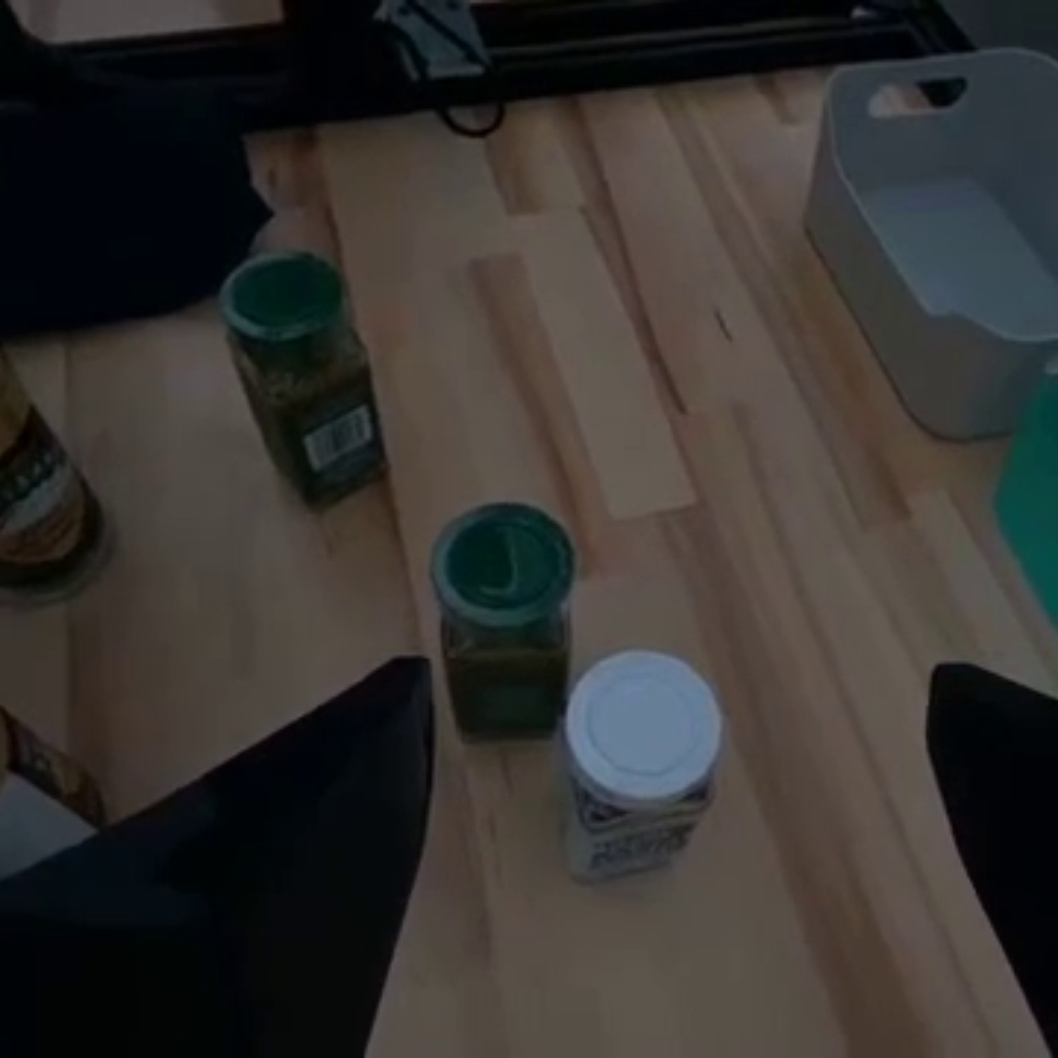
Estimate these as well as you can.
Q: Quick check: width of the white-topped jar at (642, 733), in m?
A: Approximately 0.041m
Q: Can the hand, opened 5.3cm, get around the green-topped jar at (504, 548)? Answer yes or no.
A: Yes
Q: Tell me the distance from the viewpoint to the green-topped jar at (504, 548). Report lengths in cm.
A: Approximately 30.1cm
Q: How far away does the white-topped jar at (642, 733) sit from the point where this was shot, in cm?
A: Approximately 27.2cm
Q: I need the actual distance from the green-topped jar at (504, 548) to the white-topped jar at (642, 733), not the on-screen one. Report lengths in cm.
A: Approximately 7.3cm
